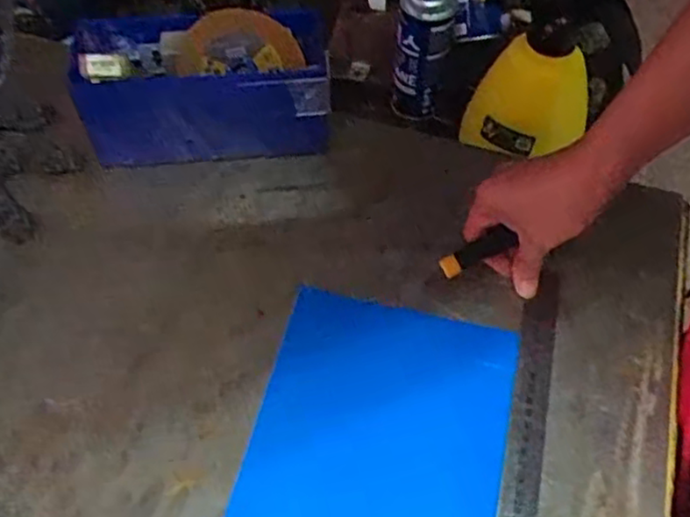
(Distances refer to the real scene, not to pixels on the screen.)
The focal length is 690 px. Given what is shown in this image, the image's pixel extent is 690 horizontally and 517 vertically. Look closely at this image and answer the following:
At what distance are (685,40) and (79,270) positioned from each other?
0.482m

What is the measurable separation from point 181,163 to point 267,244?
4.66 inches

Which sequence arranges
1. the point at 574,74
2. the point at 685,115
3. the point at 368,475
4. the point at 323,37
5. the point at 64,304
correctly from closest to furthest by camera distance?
the point at 685,115
the point at 368,475
the point at 64,304
the point at 574,74
the point at 323,37

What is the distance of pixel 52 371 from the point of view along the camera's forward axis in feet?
1.738

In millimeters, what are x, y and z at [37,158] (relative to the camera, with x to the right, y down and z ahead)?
(-274, -90, 628)

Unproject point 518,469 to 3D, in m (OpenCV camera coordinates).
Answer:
(0.123, 0.149, 0.488)

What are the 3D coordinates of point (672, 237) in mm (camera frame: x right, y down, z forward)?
(280, -18, 587)

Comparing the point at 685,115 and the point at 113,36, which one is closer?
the point at 685,115

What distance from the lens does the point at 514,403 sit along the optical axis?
1.689 feet

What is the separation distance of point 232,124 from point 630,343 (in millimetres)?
379

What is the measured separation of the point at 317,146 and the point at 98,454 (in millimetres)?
317

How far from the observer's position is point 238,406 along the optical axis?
0.511 meters

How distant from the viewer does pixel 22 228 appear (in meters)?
0.603

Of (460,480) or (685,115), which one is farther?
(460,480)

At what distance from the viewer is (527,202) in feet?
1.687

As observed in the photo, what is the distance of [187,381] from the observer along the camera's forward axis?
0.523 meters

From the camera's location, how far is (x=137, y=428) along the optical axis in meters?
0.503

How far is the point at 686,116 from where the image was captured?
0.453 m

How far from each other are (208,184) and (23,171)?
0.161m

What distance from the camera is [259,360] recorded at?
1.737ft

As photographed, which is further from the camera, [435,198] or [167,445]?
[435,198]

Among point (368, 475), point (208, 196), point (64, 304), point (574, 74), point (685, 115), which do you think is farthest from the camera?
point (574, 74)

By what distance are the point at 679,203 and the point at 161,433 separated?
18.39 inches
